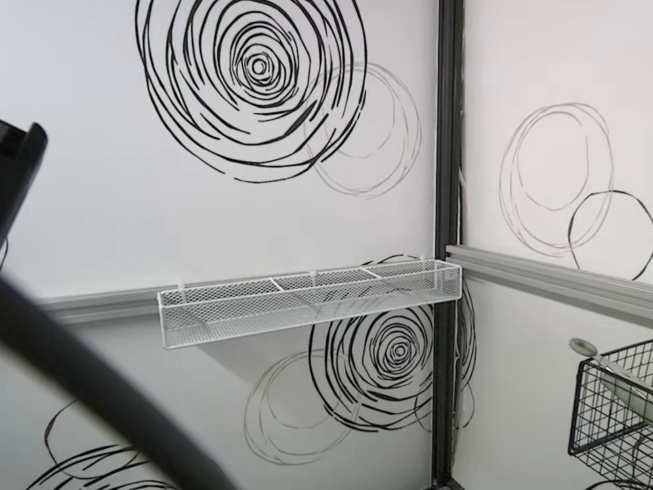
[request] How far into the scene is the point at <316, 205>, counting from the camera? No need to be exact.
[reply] 29 in
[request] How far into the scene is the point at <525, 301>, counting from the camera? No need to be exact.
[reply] 26 in
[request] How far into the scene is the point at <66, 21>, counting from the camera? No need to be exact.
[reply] 24 in
